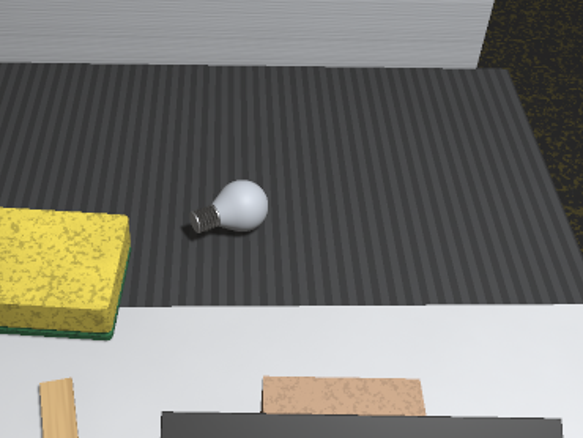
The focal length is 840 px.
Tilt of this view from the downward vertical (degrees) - 45°
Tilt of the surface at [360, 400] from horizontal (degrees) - 0°
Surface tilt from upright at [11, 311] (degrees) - 1°
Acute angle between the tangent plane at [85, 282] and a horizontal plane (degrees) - 0°
